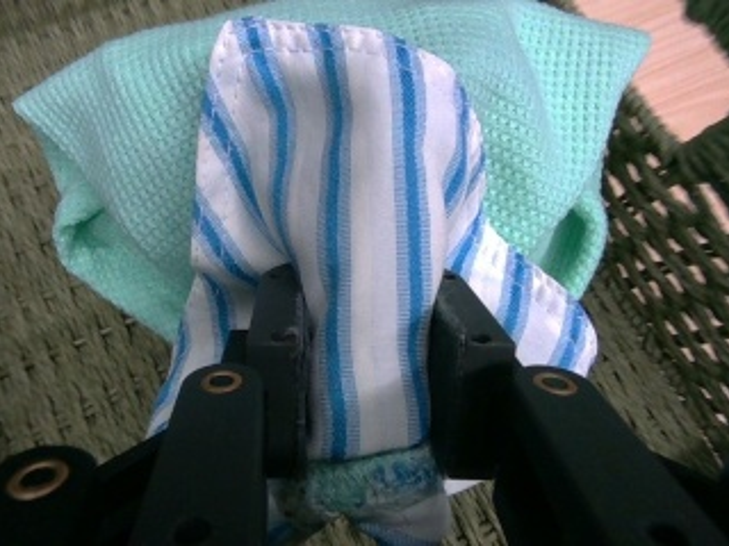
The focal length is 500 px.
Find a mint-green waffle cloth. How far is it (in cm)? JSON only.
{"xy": [543, 62], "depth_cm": 11.5}
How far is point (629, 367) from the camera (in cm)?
20.6
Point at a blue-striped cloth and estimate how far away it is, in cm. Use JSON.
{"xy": [342, 180], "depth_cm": 8.4}
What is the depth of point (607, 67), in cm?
11.6
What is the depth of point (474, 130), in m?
0.093
